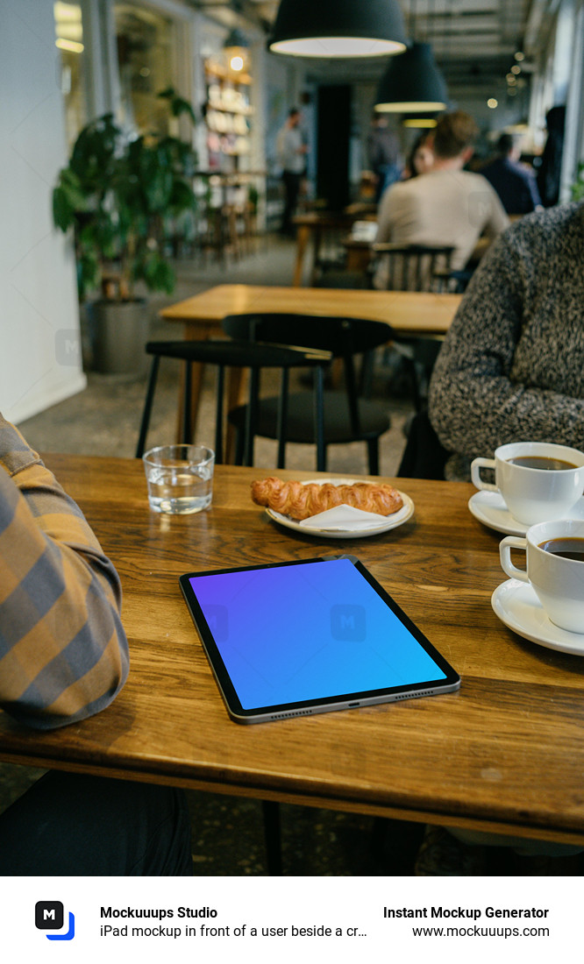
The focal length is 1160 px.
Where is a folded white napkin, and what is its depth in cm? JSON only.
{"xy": [344, 519], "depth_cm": 127.1}
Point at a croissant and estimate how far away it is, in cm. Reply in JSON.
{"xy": [324, 498], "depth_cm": 128.6}
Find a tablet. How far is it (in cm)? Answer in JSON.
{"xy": [309, 640], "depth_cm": 104.3}
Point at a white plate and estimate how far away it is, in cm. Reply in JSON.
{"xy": [352, 531], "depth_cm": 125.3}
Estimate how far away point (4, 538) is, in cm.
89.0
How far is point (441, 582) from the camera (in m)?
1.167
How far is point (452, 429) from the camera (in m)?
1.749
